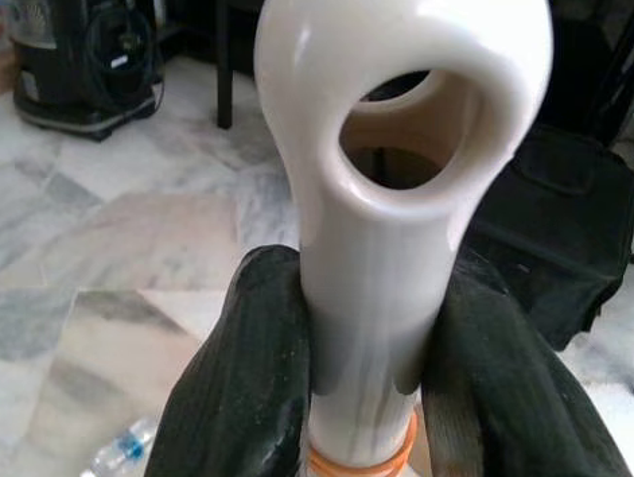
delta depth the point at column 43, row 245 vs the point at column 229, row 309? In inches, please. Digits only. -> 39.5
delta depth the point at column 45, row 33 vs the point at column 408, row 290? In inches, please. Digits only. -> 44.6
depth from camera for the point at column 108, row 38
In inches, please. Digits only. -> 48.3
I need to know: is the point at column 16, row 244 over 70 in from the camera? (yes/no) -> no
